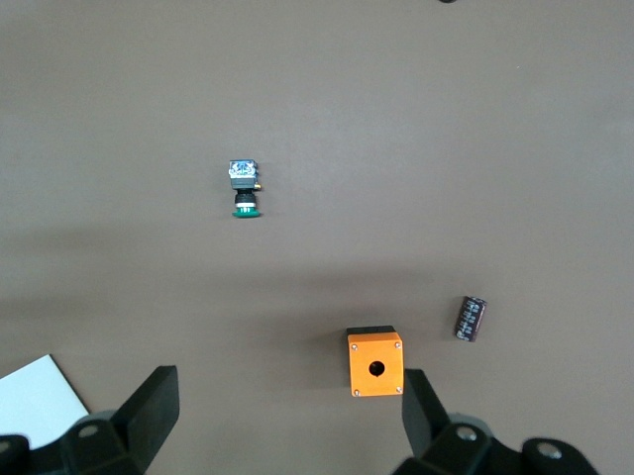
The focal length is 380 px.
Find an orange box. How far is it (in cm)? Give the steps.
Location: (374, 346)
Edge pixels: (374, 326), (378, 395)
Size in pixels = √((378 − 374)² + (395 − 326)²) = 69 px
True size ≈ 9.6 cm
Distance = focal length × true size / size in pixels = 380 × 9.6 / 69 = 52.9 cm
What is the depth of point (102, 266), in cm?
57.0
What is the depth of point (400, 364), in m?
0.52
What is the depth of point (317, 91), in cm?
54.2
